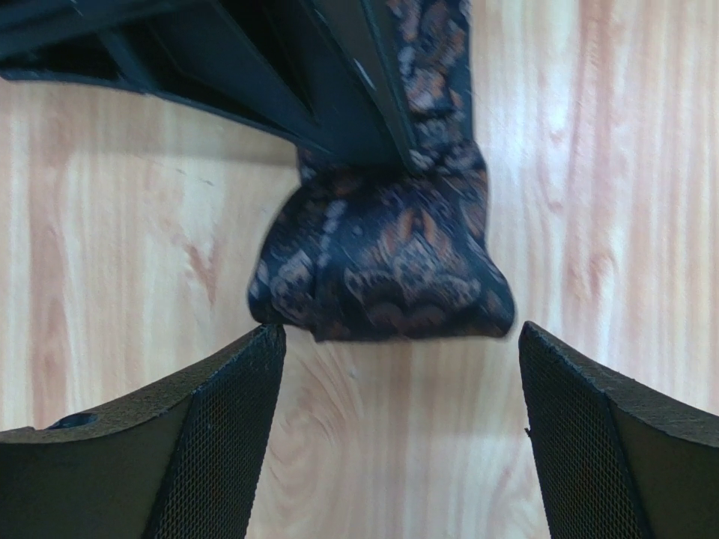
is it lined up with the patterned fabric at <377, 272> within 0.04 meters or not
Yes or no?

Yes.

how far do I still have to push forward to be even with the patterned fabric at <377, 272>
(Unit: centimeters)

0.7 centimeters.

